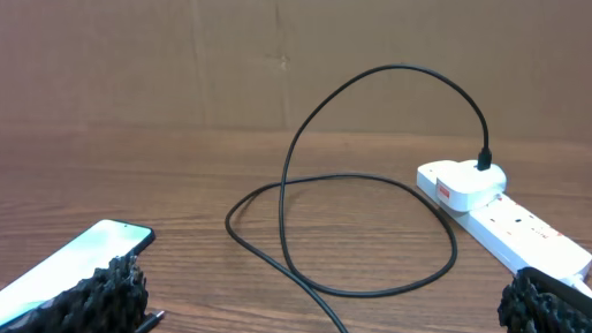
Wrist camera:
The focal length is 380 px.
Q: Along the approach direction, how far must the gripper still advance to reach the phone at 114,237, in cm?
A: 24 cm
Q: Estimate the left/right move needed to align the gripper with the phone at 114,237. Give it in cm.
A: left 23 cm
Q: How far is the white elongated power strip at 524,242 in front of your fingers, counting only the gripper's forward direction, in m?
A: 0.20 m
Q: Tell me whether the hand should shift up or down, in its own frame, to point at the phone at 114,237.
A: down
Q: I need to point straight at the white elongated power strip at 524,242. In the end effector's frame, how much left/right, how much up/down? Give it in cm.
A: right 17 cm, down 14 cm
